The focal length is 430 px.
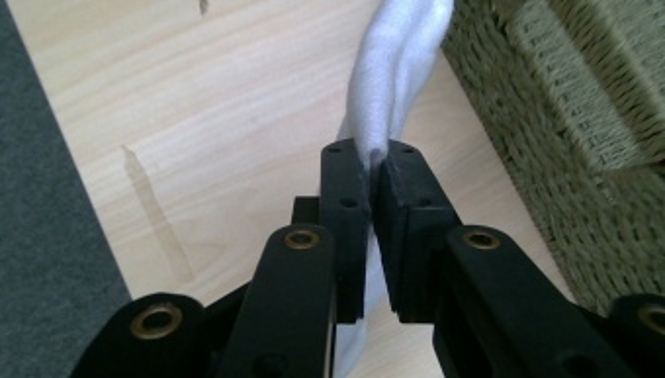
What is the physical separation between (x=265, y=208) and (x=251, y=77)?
0.269 ft

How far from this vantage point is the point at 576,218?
0.21m

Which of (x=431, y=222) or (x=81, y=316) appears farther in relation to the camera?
(x=81, y=316)

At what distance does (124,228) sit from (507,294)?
9.40 inches

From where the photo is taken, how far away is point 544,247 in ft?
0.82

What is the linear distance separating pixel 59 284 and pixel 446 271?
0.97m

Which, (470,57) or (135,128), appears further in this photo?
(135,128)

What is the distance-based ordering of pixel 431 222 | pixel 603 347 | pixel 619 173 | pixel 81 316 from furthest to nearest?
pixel 81 316, pixel 619 173, pixel 431 222, pixel 603 347

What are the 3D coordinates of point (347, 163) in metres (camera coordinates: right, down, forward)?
(0.004, -0.007, 0.108)

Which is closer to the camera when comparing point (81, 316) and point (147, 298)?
point (147, 298)

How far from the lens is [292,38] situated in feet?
0.87

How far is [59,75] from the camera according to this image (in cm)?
26.2

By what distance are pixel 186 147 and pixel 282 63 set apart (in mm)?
78

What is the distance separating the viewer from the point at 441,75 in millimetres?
263

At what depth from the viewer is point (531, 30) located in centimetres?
17.8

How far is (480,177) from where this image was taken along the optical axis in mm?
255

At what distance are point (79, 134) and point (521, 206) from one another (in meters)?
0.27

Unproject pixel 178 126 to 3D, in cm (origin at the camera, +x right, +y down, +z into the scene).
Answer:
(-9.3, -3.8, 25.8)

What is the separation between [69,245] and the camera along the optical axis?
85.9 centimetres

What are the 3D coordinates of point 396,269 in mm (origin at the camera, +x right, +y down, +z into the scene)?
(13, 17, 89)

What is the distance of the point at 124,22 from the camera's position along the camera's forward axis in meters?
0.27

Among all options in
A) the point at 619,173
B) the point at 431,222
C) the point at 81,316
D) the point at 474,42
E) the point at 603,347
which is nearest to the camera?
the point at 603,347
